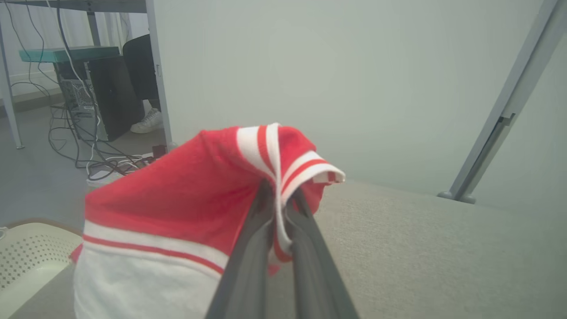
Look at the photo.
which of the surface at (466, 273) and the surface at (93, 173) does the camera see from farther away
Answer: Given the surface at (466, 273) and the surface at (93, 173), the farther one from the lens is the surface at (93, 173).
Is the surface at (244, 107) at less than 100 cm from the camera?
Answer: yes
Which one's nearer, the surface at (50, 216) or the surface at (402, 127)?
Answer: In the comparison between the surface at (50, 216) and the surface at (402, 127), the closer to the camera is the surface at (402, 127).
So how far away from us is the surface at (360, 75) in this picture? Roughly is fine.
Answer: The range from the camera to the surface at (360, 75) is 58 cm.
